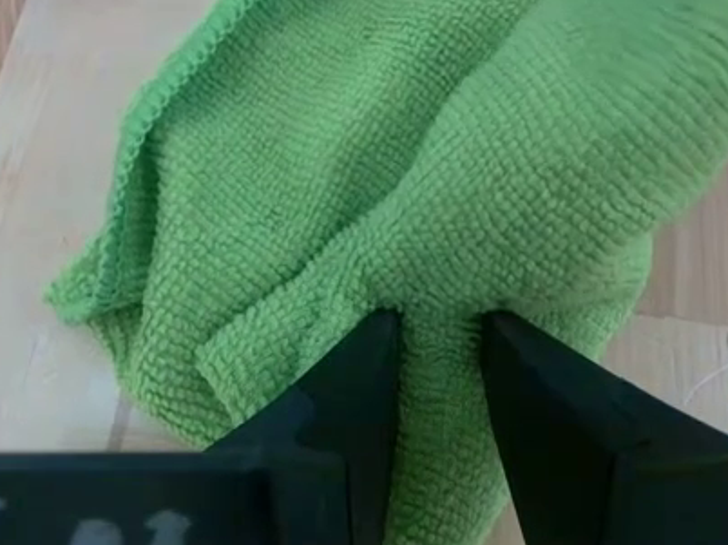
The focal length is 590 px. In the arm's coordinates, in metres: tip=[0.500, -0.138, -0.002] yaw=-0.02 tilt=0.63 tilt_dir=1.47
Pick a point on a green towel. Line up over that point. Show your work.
Green towel: pixel (466, 91)
Going straight down, the gripper lands at: (434, 336)
Gap right in the image ≈ 0.005 m
Gap up in the image ≈ 0.044 m
Image right, in the arm's axes = (cos(yaw), sin(yaw)) = (cos(-0.02), sin(-0.02)) = (1.000, -0.020)
Image up, in the arm's axes = (-sin(yaw), cos(yaw)) = (0.020, 1.000)
Move = gap right × image right + gap up × image up = 0.005 × (1.000, -0.020) + 0.044 × (0.020, 1.000) = (0.006, 0.044) m
New position = tip + move = (0.500, -0.138) + (0.006, 0.044) = (0.506, -0.094) m
Distance to move = √(0.006² + 0.044²) = 0.044 m
Lined up already (within 0.02 m)? 0.044 ≥ 0.02, so no
